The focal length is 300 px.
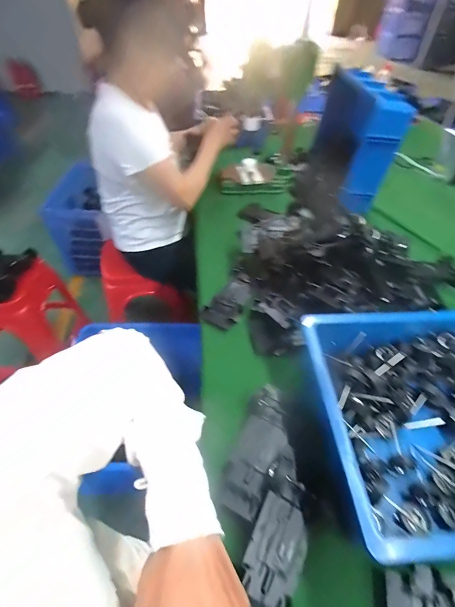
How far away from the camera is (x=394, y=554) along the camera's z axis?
0.304 metres

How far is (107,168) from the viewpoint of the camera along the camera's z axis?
0.924 meters

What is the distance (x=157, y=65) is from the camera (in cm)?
96.3

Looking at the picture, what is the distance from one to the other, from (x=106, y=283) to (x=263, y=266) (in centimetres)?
76.4

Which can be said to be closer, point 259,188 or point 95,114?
point 95,114

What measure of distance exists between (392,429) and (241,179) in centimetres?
82.8

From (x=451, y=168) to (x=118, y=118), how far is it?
1.127 meters

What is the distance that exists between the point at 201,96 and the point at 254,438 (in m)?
1.589

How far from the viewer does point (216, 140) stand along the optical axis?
92.0 centimetres

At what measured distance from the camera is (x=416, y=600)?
335 mm

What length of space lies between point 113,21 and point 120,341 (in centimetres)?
93.5

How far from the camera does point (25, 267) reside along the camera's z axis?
3.818 ft

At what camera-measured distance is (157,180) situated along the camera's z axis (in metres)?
0.881

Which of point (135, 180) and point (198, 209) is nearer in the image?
point (135, 180)

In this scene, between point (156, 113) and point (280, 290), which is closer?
point (280, 290)

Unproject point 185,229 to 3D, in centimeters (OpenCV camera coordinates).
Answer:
(-15.0, -26.5, 108.1)

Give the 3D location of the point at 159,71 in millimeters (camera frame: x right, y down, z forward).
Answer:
(-222, -753, 981)

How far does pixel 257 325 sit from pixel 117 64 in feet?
2.856

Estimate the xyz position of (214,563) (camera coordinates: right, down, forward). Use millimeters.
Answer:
(-10, 197, 228)

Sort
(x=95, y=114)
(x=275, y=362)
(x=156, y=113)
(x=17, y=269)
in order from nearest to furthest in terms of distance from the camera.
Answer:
(x=275, y=362), (x=95, y=114), (x=156, y=113), (x=17, y=269)

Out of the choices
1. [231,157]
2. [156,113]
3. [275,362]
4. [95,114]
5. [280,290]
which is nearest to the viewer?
[275,362]

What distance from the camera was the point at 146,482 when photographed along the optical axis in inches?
11.00

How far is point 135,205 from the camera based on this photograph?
0.959 metres
